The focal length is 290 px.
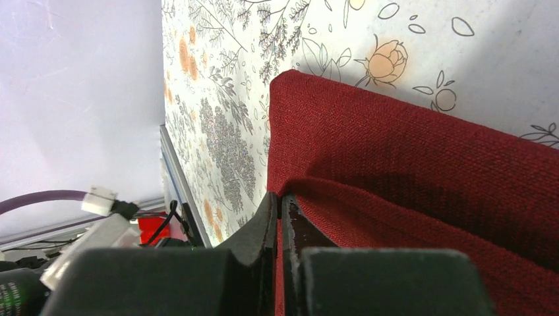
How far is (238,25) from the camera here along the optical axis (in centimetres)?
22.3

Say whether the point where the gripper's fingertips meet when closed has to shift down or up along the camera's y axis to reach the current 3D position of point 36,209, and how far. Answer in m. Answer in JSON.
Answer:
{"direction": "down", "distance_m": 0.092}

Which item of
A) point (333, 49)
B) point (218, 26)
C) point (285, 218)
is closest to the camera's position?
point (285, 218)

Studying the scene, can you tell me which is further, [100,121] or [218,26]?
[100,121]

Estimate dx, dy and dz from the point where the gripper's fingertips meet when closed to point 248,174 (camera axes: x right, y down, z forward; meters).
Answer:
(-0.030, -0.006, 0.114)

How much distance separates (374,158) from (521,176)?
47 millimetres

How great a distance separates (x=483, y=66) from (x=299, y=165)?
92mm

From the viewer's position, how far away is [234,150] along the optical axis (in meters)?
0.28

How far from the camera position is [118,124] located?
0.60 metres

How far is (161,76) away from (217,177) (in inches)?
12.92

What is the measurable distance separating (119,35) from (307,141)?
0.48 meters

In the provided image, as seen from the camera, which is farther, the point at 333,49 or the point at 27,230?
the point at 27,230

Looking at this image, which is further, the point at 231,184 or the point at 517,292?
the point at 231,184

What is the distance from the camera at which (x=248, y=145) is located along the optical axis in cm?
25.2

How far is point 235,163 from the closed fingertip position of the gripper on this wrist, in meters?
0.15

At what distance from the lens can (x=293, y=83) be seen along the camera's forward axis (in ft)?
0.49

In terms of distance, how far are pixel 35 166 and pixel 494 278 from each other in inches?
29.67

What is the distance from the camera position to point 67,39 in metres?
0.44

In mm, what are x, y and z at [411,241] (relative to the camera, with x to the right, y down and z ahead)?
(45, 28, 100)

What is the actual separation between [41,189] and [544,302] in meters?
0.81

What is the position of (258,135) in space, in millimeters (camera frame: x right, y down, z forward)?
(-19, -21, 231)

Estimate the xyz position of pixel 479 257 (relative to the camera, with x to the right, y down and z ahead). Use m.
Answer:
(0.057, 0.028, 0.081)

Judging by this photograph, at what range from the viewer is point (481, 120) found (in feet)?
0.30

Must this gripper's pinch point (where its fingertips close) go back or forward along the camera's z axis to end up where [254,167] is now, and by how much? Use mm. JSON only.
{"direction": "forward", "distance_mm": 99}

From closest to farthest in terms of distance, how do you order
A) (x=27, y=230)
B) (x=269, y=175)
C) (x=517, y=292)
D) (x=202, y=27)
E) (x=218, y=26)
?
(x=517, y=292), (x=269, y=175), (x=218, y=26), (x=202, y=27), (x=27, y=230)

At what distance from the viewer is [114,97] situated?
549 mm

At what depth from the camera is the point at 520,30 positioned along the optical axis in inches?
3.10
